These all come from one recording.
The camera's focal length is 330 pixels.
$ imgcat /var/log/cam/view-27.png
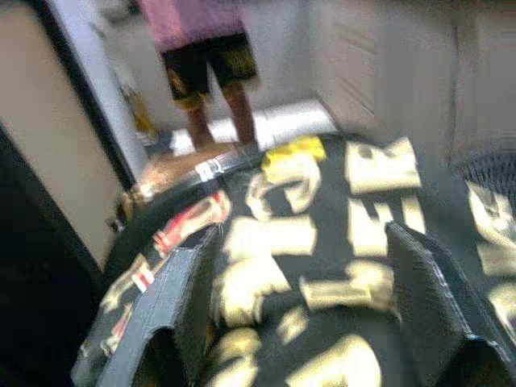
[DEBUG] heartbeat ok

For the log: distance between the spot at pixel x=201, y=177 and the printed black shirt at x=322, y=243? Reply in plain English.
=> The distance from the spot at pixel x=201, y=177 to the printed black shirt at x=322, y=243 is 24.9 centimetres.
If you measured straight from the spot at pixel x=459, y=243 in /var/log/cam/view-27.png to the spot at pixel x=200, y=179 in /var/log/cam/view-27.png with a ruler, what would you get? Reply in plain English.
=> The estimated distance from the spot at pixel x=200, y=179 in /var/log/cam/view-27.png to the spot at pixel x=459, y=243 in /var/log/cam/view-27.png is 27.9 centimetres.
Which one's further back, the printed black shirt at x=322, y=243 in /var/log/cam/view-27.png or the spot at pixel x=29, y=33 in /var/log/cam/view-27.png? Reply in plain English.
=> Measured from the camera, the farther of the printed black shirt at x=322, y=243 in /var/log/cam/view-27.png and the spot at pixel x=29, y=33 in /var/log/cam/view-27.png is the spot at pixel x=29, y=33 in /var/log/cam/view-27.png.
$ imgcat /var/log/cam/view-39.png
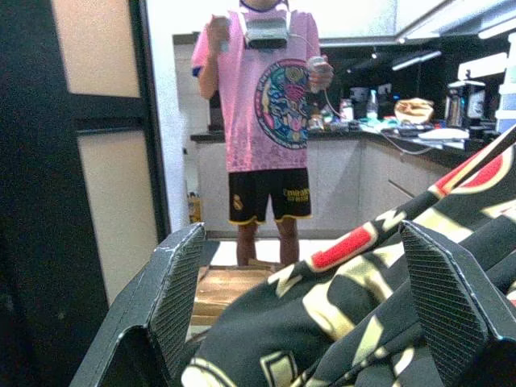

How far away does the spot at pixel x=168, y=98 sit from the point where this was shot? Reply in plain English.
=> The range from the camera to the spot at pixel x=168, y=98 is 112.1 centimetres.
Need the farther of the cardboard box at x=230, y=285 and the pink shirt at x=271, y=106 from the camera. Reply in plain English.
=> Of the two, the cardboard box at x=230, y=285 and the pink shirt at x=271, y=106, the farther is the pink shirt.
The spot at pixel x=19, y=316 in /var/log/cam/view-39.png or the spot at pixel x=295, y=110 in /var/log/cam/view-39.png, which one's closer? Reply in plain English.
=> Looking at the spot at pixel x=295, y=110 in /var/log/cam/view-39.png and the spot at pixel x=19, y=316 in /var/log/cam/view-39.png, the camera sits closer to the spot at pixel x=19, y=316 in /var/log/cam/view-39.png.
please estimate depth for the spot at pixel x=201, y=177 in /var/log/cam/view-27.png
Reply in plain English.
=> The camera sees the spot at pixel x=201, y=177 in /var/log/cam/view-27.png at a depth of 36.8 centimetres.
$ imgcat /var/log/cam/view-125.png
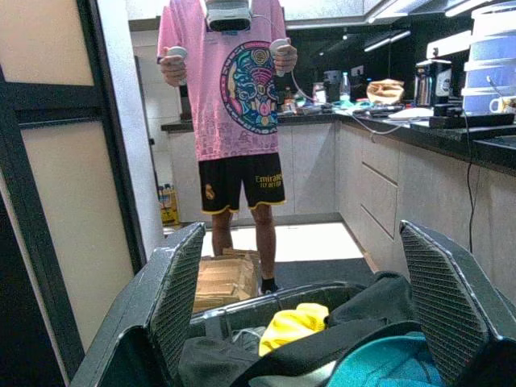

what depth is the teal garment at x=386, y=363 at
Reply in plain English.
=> Looking through the camera, the teal garment at x=386, y=363 is about 20.7 centimetres away.
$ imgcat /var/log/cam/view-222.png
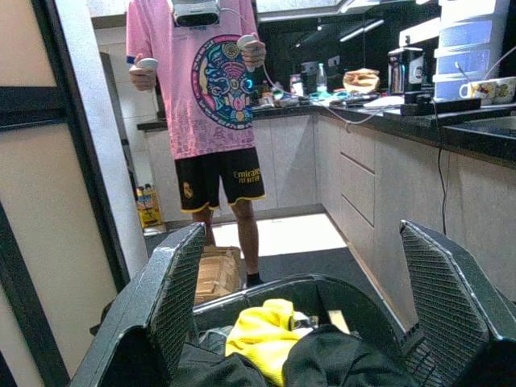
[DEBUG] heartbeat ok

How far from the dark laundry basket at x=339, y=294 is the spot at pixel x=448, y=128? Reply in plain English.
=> The spot at pixel x=448, y=128 and the dark laundry basket at x=339, y=294 sit about 61.5 centimetres from each other.
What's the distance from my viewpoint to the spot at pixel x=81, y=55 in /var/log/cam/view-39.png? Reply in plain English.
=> In camera coordinates, the spot at pixel x=81, y=55 in /var/log/cam/view-39.png has a depth of 76.4 centimetres.
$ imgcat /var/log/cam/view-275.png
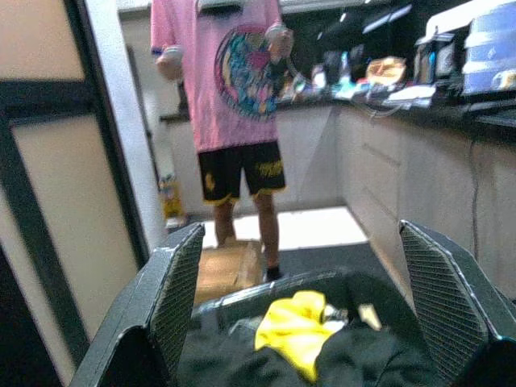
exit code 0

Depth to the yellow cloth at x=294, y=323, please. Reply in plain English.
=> The yellow cloth at x=294, y=323 is at a depth of 33.1 centimetres.
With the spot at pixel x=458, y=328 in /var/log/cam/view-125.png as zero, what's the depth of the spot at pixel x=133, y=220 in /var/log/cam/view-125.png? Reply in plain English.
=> The distance from the camera to the spot at pixel x=133, y=220 in /var/log/cam/view-125.png minus the distance to the spot at pixel x=458, y=328 in /var/log/cam/view-125.png comes out to 97.6 centimetres.
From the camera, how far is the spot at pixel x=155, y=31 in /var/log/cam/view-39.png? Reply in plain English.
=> Seen from the camera, the spot at pixel x=155, y=31 in /var/log/cam/view-39.png lies at a depth of 102.4 centimetres.
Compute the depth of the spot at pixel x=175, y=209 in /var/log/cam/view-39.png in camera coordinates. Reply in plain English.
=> The depth of the spot at pixel x=175, y=209 in /var/log/cam/view-39.png is 117.1 centimetres.
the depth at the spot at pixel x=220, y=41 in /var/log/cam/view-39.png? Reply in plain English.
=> The camera sees the spot at pixel x=220, y=41 in /var/log/cam/view-39.png at a depth of 123.5 centimetres.
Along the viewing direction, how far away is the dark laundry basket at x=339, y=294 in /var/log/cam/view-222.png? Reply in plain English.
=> Seen from the camera, the dark laundry basket at x=339, y=294 in /var/log/cam/view-222.png lies at a depth of 42.9 centimetres.
